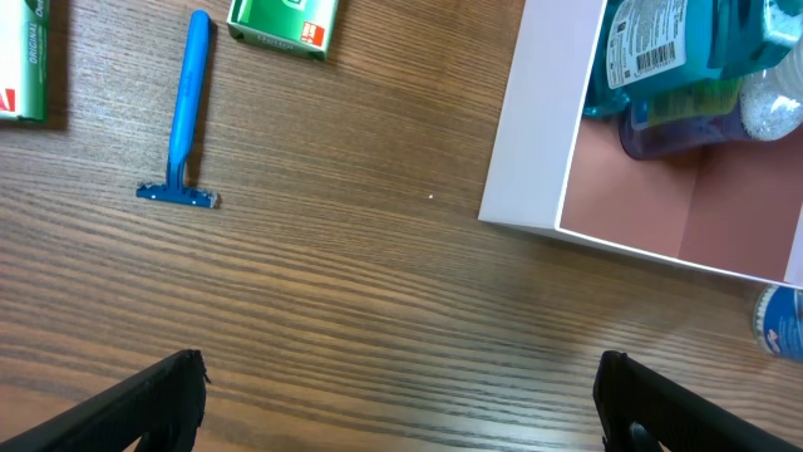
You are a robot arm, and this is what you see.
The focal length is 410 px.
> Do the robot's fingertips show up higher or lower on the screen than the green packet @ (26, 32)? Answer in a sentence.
The robot's fingertips are lower in the picture.
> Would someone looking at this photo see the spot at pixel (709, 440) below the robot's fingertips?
Yes.
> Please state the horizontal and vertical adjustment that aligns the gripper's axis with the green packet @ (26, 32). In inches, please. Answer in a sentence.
That's 7.6 inches to the left and 2.8 inches up.
